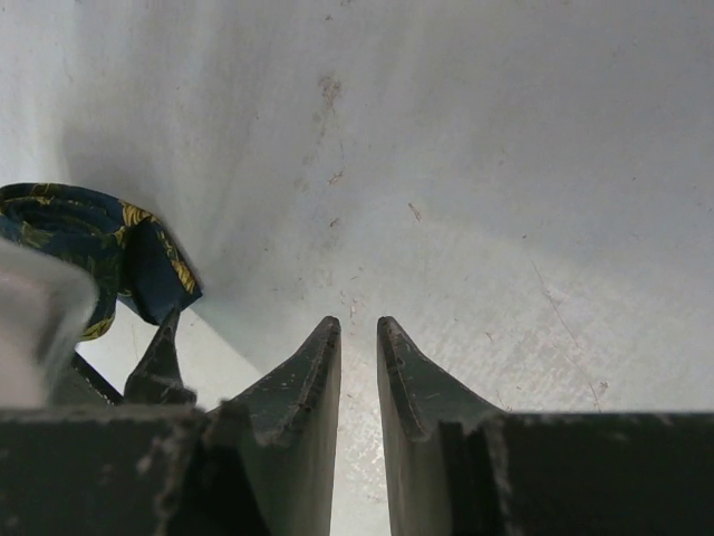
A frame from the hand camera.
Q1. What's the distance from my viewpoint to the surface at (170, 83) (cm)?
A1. 22.3 cm

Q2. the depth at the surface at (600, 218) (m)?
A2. 0.147 m

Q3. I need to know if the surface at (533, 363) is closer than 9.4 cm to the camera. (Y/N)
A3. N

